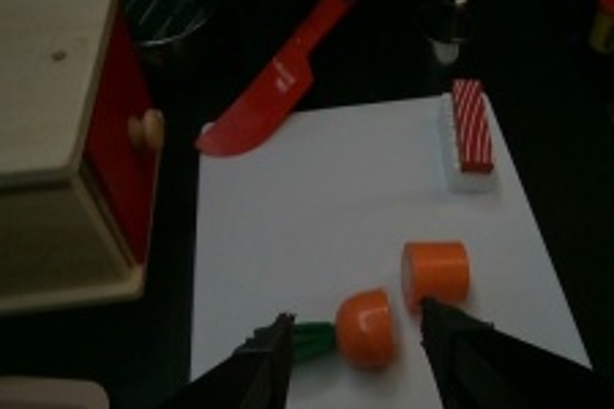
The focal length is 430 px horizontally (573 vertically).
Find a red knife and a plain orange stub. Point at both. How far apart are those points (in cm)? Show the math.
Red knife: pixel (263, 107), depth ~ 39.0 cm
Plain orange stub: pixel (429, 268), depth ~ 28.5 cm
Gap in the image plane ~ 17.1 cm
Depth gap = 39.0 - 28.5 = 10.5 cm
Straight-line distance = sqrt(gap in the image plane**2 + depth gap**2) = sqrt(17.1**2 + 10.5**2) = 20.1 cm
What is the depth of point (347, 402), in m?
0.281
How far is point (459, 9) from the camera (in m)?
0.382
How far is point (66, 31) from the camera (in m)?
0.277
